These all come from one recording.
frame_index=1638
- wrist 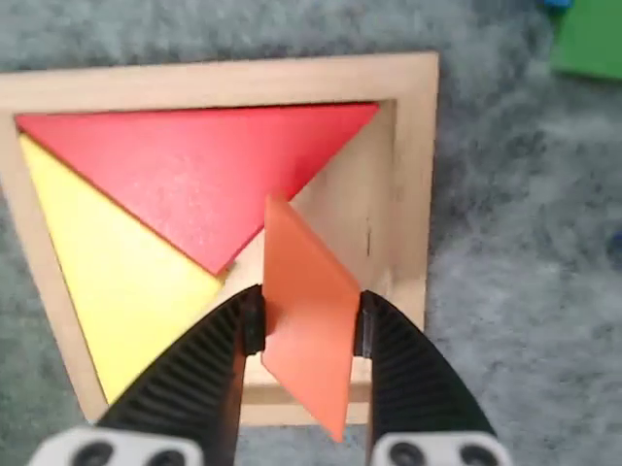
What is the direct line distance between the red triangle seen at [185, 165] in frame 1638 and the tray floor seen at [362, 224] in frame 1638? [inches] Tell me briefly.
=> Roughly 2.1 inches in a straight line.
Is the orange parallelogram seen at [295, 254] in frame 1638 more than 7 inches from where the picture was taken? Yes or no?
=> No.
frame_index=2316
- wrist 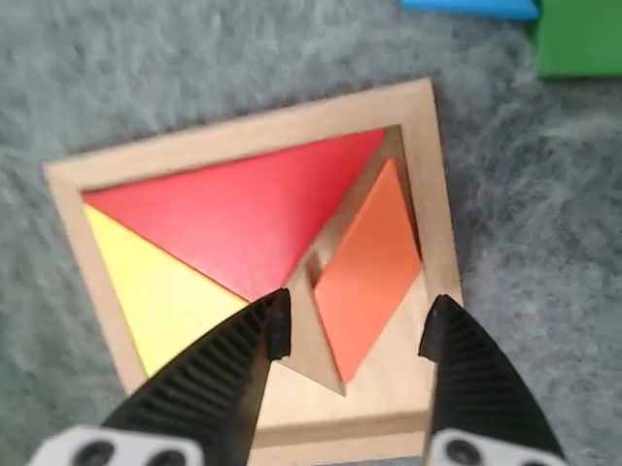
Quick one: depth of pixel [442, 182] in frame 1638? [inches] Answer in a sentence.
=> I'd estimate 5.1 inches.
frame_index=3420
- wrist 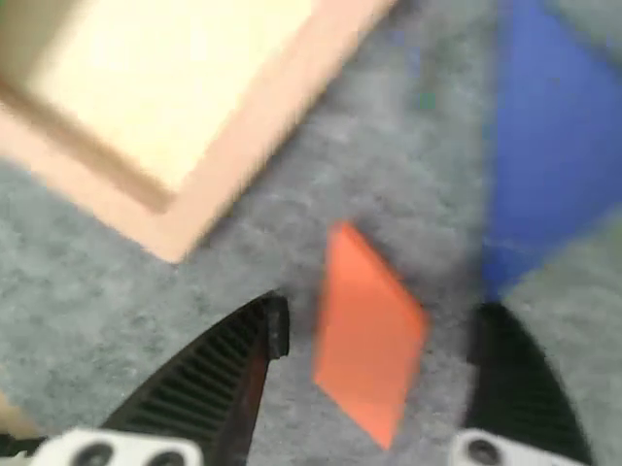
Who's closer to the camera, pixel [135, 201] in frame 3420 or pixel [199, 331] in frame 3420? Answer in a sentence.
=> Pixel [135, 201] in frame 3420 is closer.
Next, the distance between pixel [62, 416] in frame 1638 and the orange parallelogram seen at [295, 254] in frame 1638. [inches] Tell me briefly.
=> Straight line: 5.2 inches.
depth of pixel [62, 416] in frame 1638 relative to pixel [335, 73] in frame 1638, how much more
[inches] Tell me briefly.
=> 2.5 inches, approximately.
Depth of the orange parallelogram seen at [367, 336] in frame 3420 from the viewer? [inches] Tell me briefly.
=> Around 4.3 inches.
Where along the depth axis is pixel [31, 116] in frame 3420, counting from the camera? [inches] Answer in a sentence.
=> It's 3.6 inches away.
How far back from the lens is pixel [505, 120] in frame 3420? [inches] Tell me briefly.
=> About 3.2 inches.
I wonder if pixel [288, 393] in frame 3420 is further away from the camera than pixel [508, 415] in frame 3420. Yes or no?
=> Yes.
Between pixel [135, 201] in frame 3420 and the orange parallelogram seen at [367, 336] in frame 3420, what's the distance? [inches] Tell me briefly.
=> 2.5 inches
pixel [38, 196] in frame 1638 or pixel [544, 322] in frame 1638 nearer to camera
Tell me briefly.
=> Pixel [38, 196] in frame 1638.
